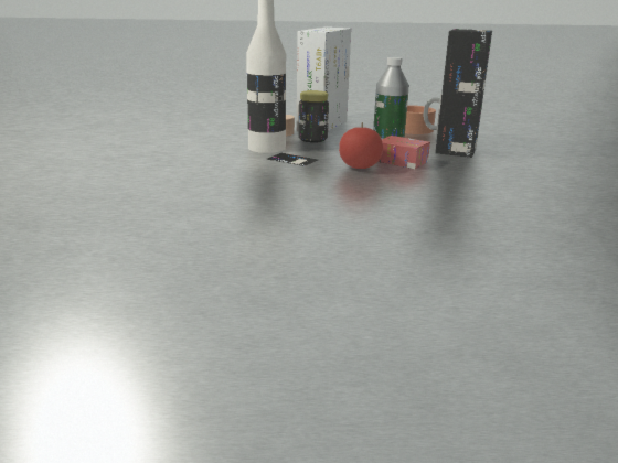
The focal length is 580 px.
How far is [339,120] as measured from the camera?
1399 millimetres

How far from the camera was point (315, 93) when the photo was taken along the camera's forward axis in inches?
48.19

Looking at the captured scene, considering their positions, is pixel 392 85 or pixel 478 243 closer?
pixel 478 243

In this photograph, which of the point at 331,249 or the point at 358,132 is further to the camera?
the point at 358,132

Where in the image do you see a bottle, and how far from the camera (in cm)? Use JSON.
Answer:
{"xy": [391, 100], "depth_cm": 119.7}

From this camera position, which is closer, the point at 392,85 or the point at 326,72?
the point at 392,85

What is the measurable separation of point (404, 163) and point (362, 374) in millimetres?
648

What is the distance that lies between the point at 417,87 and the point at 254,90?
38.59 inches

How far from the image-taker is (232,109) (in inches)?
61.19

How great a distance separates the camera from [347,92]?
1415mm

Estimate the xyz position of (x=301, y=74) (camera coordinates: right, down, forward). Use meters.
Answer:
(-0.016, -0.344, 1.281)

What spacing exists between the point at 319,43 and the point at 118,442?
1.001 meters

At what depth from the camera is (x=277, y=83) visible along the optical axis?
111.7cm

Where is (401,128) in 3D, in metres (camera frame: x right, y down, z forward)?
(0.193, -0.216, 1.226)

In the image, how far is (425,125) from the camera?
4.364 feet

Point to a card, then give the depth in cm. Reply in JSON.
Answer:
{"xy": [292, 159], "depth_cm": 112.0}

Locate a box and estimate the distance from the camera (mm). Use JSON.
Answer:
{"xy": [325, 68], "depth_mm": 1259}

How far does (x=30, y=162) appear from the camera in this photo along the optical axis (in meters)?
1.066

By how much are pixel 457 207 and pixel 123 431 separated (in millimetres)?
617

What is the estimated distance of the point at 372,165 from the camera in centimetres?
106.3
